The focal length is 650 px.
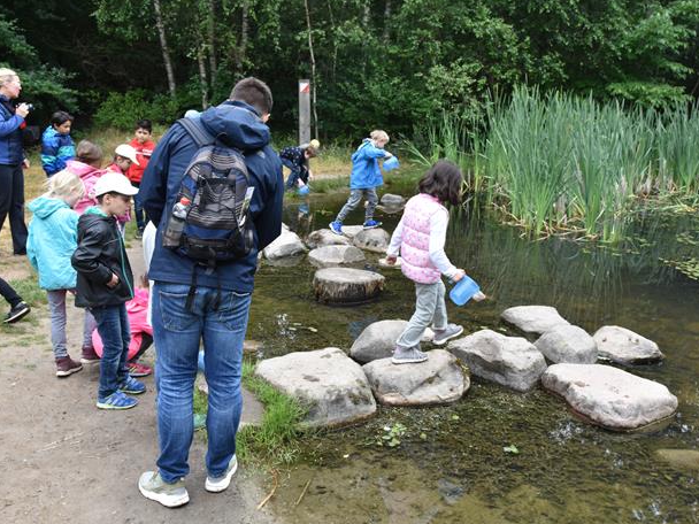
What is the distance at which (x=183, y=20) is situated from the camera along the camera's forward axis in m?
14.6

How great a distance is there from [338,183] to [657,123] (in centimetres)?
506

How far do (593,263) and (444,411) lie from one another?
3.91m

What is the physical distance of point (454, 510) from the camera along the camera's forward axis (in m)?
2.68

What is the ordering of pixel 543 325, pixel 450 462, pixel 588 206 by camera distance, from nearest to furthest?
pixel 450 462 < pixel 543 325 < pixel 588 206

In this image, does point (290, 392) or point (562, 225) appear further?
point (562, 225)

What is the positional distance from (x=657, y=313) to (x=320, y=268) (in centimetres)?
310

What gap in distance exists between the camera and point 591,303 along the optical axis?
225 inches

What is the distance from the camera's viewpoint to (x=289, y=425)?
3198mm

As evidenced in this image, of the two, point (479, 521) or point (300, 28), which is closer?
point (479, 521)

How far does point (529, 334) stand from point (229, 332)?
3007mm

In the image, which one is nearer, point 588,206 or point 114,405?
point 114,405

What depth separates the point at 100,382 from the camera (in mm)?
3372

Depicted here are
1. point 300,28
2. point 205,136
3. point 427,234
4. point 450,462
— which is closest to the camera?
point 205,136

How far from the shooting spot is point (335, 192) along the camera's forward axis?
419 inches

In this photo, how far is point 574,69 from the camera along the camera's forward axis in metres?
16.5

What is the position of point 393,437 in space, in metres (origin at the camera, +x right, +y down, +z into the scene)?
(0.22, 0.89, 3.28)

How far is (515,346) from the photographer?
406 centimetres

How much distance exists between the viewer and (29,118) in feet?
43.1

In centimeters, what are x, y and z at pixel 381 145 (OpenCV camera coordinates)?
(37, -138, 764)

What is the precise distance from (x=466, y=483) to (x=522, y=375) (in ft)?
3.87

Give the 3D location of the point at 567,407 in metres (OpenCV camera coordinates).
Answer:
(1.25, 0.83, 3.69)

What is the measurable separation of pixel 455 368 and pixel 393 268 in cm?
268
